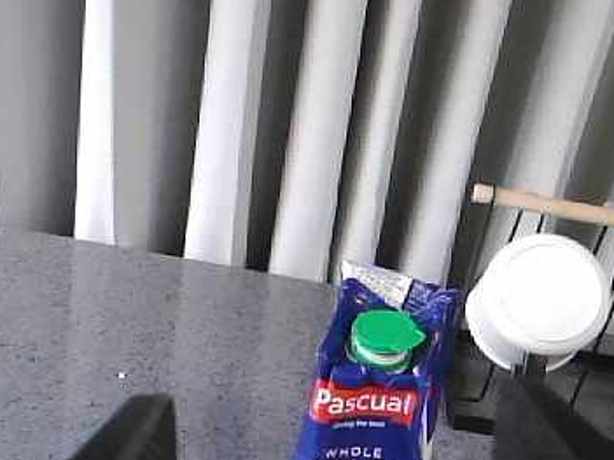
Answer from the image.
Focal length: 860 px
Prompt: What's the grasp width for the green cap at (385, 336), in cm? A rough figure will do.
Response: 3 centimeters

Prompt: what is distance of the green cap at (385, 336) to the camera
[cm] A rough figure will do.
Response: 40 centimeters

